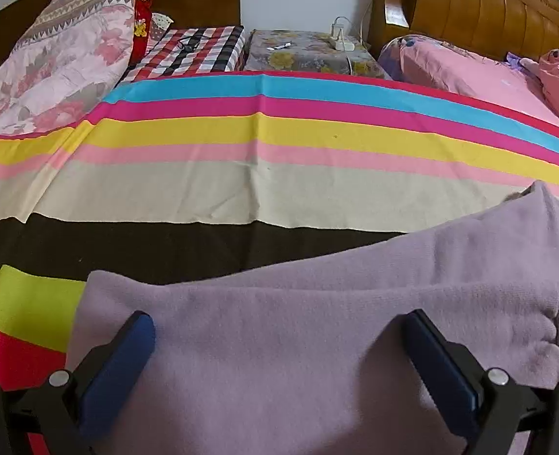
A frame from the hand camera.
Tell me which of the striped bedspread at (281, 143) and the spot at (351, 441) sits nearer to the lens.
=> spot at (351, 441)
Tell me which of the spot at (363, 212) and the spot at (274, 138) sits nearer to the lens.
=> spot at (363, 212)
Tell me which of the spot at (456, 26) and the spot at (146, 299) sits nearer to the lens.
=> spot at (146, 299)
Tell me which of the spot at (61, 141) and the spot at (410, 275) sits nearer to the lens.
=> spot at (410, 275)
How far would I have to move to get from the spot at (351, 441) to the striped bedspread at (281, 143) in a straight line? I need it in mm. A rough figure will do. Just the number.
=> 204
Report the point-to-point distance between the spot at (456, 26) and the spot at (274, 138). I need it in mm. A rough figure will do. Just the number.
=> 1378
